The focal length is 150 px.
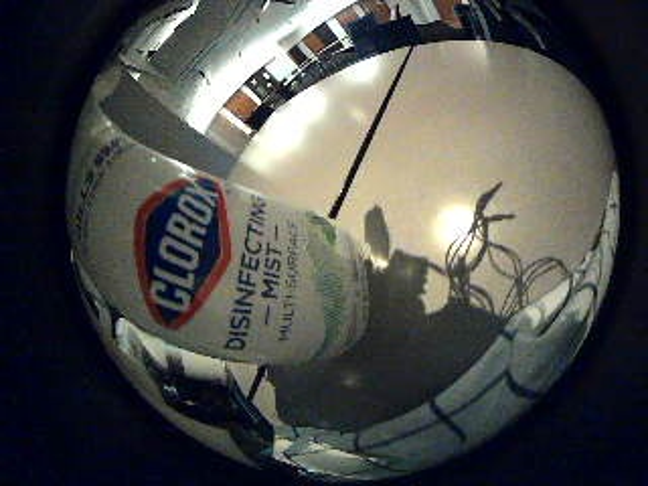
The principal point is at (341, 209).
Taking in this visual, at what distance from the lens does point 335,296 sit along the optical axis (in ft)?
0.231

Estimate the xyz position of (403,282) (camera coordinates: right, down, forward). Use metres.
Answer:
(0.042, 0.054, 0.093)

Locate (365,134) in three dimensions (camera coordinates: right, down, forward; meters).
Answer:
(0.029, -0.089, 0.182)

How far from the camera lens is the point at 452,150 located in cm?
11.4

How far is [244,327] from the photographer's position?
33 mm

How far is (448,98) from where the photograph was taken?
0.140 m

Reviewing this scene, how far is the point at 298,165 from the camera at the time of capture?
0.246 m

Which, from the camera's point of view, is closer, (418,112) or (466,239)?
(466,239)

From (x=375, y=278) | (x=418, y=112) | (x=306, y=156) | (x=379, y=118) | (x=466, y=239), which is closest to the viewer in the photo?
(x=466, y=239)

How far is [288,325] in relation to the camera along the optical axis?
4.5cm

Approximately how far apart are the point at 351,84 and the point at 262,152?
34.3 cm

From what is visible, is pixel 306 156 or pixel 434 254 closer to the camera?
pixel 434 254

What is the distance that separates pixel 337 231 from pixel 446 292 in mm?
83

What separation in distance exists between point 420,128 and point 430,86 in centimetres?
10.6

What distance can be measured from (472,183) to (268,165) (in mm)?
389

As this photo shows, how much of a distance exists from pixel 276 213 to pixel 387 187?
4.07 inches

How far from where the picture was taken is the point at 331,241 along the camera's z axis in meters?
0.088

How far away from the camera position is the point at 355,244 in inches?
4.62

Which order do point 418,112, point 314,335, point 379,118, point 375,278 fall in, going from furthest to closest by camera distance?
1. point 379,118
2. point 418,112
3. point 375,278
4. point 314,335

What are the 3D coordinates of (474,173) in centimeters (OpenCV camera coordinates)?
(10.5, -2.5, 9.6)

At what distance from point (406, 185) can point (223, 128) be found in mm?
4819

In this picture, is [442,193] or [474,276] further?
[442,193]

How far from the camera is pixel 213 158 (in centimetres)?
133.7
